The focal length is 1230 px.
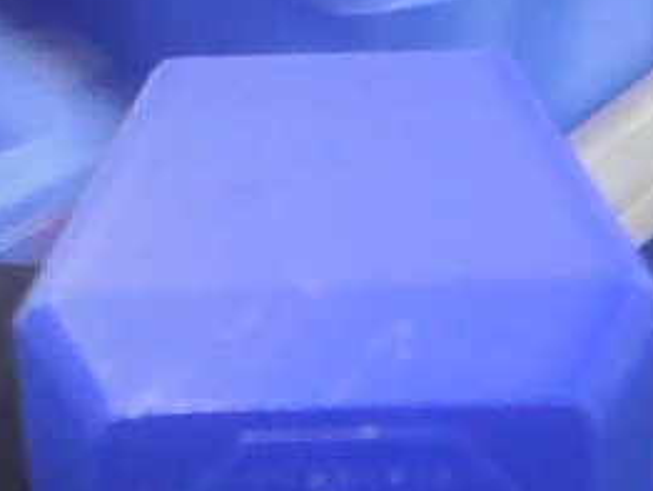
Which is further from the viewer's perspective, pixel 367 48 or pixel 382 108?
pixel 367 48

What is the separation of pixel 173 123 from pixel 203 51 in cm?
38.8

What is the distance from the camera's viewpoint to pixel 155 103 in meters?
0.12

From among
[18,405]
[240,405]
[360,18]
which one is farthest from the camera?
[360,18]

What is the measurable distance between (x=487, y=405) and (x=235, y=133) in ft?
0.14

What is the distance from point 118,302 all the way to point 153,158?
0.03 metres

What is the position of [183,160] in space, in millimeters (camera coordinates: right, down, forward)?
(-12, -7, 107)

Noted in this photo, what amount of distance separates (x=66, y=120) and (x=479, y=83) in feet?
0.80

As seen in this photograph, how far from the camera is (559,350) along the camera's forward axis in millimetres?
80

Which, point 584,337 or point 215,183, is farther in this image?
point 215,183

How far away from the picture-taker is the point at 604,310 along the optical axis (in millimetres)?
82

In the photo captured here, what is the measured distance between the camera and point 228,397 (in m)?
0.08

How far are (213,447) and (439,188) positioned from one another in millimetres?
31

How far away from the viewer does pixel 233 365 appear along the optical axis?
8.0cm

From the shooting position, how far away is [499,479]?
0.08 metres

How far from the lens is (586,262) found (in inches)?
3.39

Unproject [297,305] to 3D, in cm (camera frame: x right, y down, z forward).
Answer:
(-0.2, 0.4, 8.3)

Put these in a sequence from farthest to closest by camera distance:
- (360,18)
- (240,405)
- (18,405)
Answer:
1. (360,18)
2. (18,405)
3. (240,405)

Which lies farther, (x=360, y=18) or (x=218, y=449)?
(x=360, y=18)

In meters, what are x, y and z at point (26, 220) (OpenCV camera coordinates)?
(-0.077, -0.007, 0.320)

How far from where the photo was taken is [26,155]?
0.33m

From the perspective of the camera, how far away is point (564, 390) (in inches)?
3.09
